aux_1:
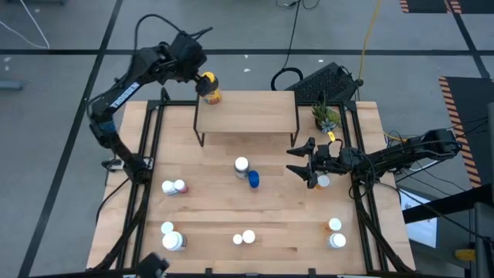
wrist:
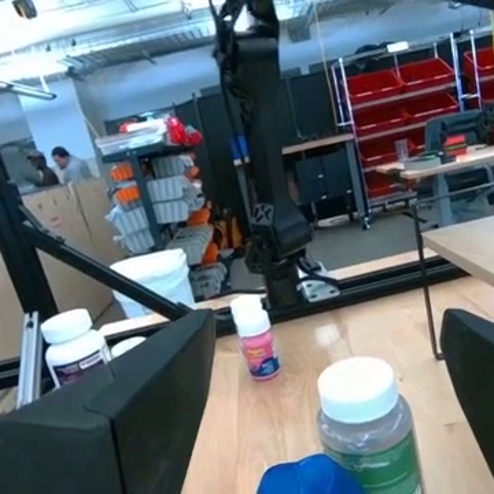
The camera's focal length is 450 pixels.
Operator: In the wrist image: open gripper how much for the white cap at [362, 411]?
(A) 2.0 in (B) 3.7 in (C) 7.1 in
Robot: A
